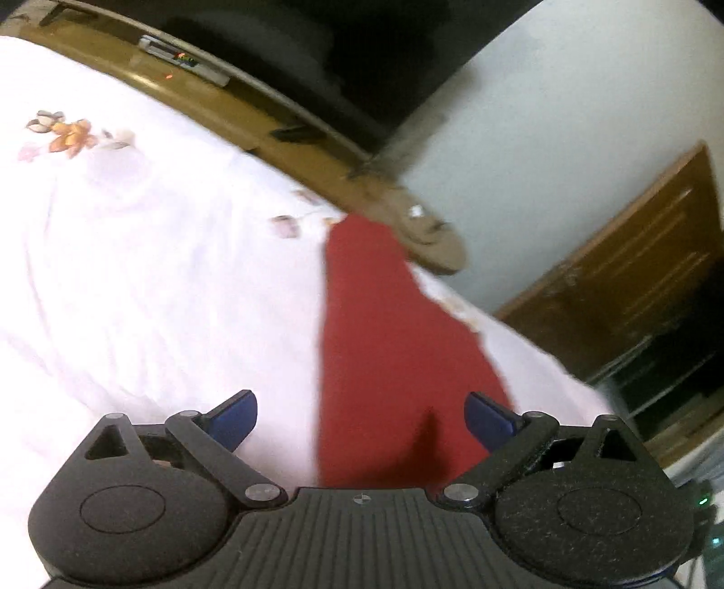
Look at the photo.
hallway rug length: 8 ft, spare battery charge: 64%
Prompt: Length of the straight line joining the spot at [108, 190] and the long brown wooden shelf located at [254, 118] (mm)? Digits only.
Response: 580

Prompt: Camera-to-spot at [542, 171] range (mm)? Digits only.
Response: 1075

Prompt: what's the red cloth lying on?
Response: a white floral sheet

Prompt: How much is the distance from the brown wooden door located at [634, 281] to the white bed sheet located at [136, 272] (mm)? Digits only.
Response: 1861

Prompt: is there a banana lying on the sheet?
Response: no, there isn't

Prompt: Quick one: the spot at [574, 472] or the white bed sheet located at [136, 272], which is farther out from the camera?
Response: white bed sheet located at [136, 272]

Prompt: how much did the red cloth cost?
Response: can't tell from the photo

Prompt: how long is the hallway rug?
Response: 8 ft

